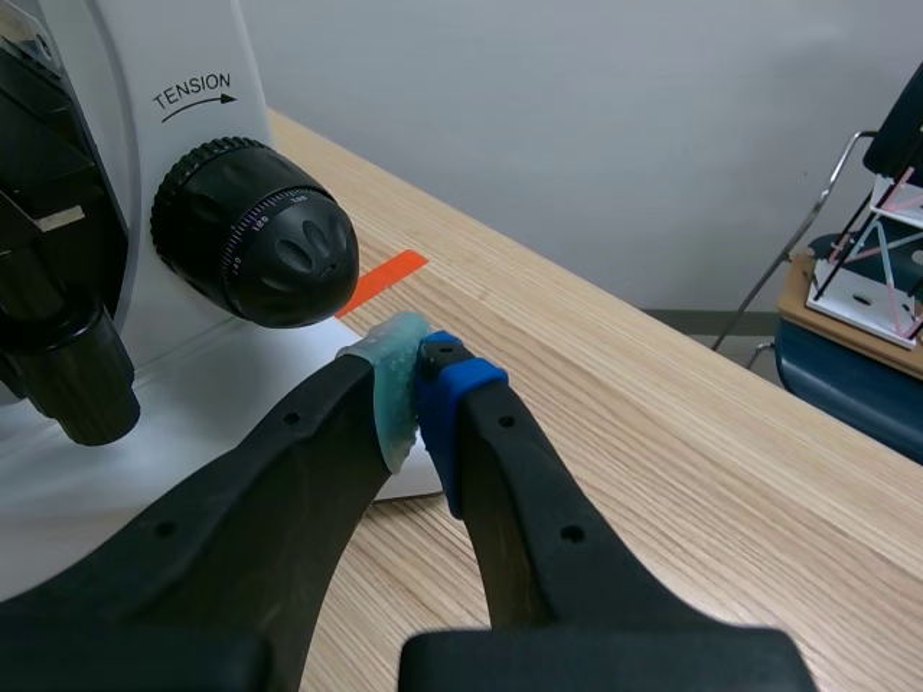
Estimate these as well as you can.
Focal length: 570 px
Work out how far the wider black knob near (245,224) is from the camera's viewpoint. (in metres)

0.173m

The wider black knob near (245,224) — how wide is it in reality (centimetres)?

7.0cm

